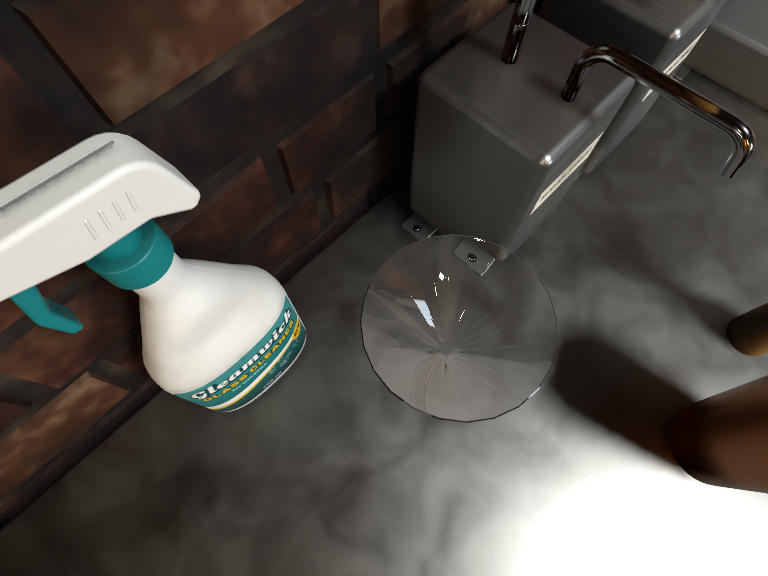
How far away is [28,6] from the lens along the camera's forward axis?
16.0 cm

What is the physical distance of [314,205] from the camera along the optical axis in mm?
390

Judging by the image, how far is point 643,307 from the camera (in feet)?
1.390

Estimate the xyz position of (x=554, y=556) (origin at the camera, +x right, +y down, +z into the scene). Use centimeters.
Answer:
(13.1, 20.6, 34.5)

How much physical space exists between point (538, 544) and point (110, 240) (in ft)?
1.177

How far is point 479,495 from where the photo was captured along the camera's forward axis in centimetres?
36.2

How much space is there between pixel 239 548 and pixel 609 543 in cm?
28.7

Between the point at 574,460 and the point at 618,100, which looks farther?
the point at 574,460

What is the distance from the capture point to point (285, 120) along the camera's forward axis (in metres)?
0.298

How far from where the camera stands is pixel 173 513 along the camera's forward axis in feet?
1.176

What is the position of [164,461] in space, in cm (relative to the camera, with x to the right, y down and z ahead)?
(-18.3, 14.4, 37.4)

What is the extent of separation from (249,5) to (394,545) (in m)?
0.370

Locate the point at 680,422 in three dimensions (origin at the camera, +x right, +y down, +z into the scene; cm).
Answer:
(23.9, 10.8, 36.2)

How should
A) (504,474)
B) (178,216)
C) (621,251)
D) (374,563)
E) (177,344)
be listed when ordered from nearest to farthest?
(177,344)
(178,216)
(374,563)
(504,474)
(621,251)

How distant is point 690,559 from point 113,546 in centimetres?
44.6

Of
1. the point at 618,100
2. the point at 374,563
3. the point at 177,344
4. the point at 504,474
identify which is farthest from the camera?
the point at 504,474

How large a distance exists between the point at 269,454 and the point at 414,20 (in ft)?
1.178

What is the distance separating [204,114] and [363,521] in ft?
1.022

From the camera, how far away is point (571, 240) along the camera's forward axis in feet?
1.482

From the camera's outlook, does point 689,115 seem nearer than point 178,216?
No

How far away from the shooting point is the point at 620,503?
1.179ft

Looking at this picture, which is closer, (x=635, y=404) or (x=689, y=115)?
(x=635, y=404)

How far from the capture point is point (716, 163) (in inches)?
19.18
